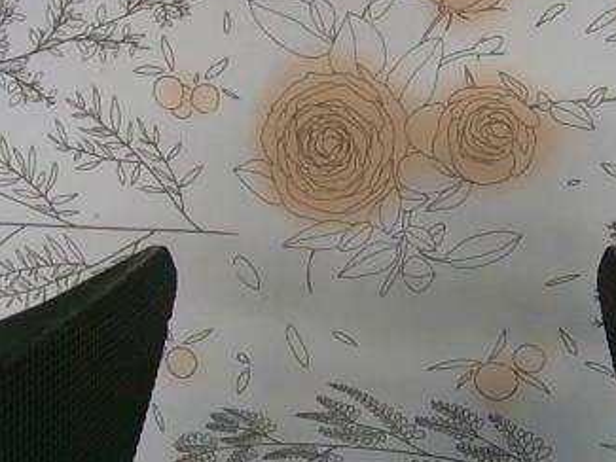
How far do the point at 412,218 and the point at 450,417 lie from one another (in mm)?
56

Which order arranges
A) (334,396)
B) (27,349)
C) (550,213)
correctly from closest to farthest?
1. (27,349)
2. (550,213)
3. (334,396)

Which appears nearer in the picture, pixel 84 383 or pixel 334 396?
pixel 84 383

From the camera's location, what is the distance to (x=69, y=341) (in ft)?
0.35

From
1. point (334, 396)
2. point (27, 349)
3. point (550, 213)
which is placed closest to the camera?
point (27, 349)

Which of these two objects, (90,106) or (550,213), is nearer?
(550,213)

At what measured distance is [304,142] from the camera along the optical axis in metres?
0.20

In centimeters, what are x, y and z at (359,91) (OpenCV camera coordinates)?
(1.4, -3.7, 19.6)

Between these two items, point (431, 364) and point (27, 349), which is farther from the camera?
point (431, 364)

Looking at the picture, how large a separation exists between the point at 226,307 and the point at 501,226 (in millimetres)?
80

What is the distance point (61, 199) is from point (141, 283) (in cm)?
9.9

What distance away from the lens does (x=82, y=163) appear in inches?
8.63

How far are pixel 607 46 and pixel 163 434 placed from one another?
0.541 feet

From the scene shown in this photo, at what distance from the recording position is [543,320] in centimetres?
19.5

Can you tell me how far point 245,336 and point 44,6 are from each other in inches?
4.28

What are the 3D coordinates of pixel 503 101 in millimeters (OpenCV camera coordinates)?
(51, -34, 188)

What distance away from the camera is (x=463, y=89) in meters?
0.19

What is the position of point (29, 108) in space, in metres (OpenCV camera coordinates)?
(-0.079, -0.035, 0.220)

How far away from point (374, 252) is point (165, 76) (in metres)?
0.07

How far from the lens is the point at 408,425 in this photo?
209mm

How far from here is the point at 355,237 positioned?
0.20 metres

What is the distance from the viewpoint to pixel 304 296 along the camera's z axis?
210 mm

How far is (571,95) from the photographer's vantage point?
0.18 metres
